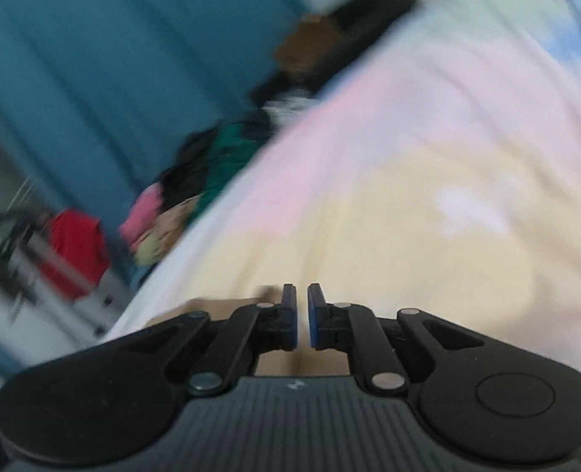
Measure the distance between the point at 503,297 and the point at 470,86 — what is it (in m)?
0.234

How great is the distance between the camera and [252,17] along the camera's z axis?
1.371m

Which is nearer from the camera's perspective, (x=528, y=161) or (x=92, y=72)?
(x=528, y=161)

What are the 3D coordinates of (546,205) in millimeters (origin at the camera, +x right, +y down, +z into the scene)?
(174, -18, 160)

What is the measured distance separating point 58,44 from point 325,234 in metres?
1.558

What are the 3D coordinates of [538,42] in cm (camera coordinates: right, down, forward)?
(29.5, -22.5, 22.7)

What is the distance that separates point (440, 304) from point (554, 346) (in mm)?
80

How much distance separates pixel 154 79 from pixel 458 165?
1430 millimetres

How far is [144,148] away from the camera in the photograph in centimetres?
127.8

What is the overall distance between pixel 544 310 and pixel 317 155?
316 millimetres

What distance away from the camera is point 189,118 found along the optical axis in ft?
4.440

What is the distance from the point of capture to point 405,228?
235mm

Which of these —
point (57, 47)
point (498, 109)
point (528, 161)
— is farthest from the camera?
point (57, 47)

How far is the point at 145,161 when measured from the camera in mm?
1291

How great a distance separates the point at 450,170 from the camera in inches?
9.17

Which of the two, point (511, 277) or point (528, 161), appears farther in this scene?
point (528, 161)

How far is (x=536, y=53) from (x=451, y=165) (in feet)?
0.659

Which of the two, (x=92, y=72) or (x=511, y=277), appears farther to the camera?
(x=92, y=72)

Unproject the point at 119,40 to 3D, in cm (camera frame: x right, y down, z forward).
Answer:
(-81.3, -89.5, 109.2)

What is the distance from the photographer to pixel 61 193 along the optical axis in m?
1.110

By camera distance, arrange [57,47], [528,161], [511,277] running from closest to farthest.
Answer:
[511,277] → [528,161] → [57,47]

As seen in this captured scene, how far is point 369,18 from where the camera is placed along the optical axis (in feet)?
3.568

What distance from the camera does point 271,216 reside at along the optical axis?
0.356m
